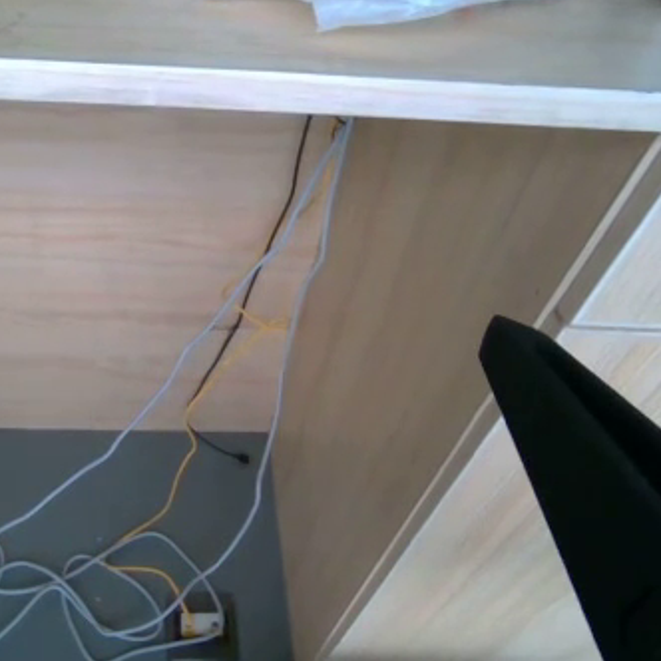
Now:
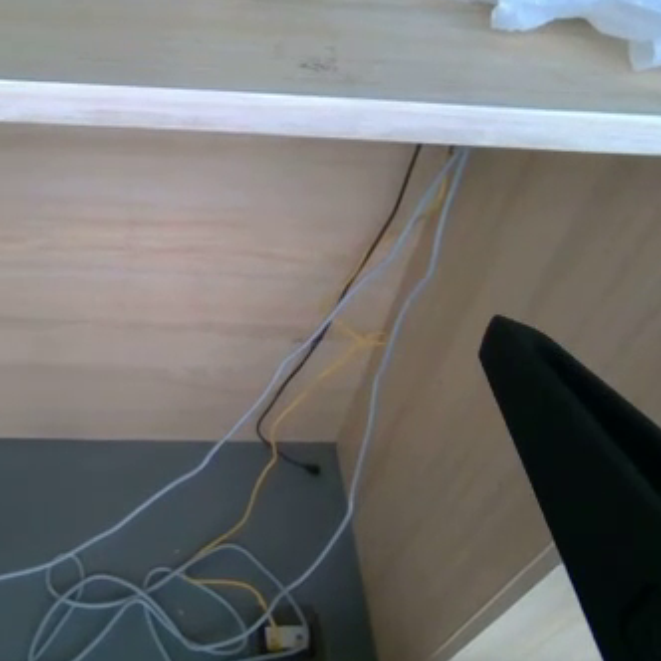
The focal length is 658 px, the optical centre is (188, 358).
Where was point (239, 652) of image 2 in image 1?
[153, 638]
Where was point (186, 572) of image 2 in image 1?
[105, 559]
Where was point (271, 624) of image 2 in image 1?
[184, 610]
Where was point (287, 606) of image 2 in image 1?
[204, 593]
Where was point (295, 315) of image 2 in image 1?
[208, 302]
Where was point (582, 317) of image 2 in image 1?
[427, 294]
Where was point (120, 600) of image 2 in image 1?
[37, 586]
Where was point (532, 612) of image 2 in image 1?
[403, 592]
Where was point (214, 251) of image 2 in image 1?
[117, 237]
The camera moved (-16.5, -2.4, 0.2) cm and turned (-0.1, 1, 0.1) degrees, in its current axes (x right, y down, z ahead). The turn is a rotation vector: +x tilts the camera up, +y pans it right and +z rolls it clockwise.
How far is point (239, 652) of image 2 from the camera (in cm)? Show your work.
Same point in image 1: (153, 638)
Lens distortion: small
With the camera's turn undone = (153, 638) rotated by (0.1, -1, -0.1) degrees = (142, 637)
Disparity in x = 142 - 239 = -97 px
Pixels from centre = 142 - 188 = -46 px
Depth = (focal length * move right - pixels from centre * move ahead) / disparity = (658 * (-16.5) - (-46) * 0.2) / (-97) = (-10857 - (-9.2)) / (-97) = -10847.8 / (-97) = 111.8 cm
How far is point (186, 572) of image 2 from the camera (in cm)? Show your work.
Same point in image 1: (105, 559)
Lens distortion: small
With the camera's turn undone = (105, 559) rotated by (0.1, -1, -0.1) degrees = (94, 558)
Disparity in x = 94 - 186 = -92 px
Pixels from centre = 94 - 188 = -94 px
Depth = (focal length * move right - pixels from centre * move ahead) / disparity = (658 * (-16.5) - (-94) * 0.2) / (-92) = (-10857 - (-18.8)) / (-92) = -10838.2 / (-92) = 117.8 cm
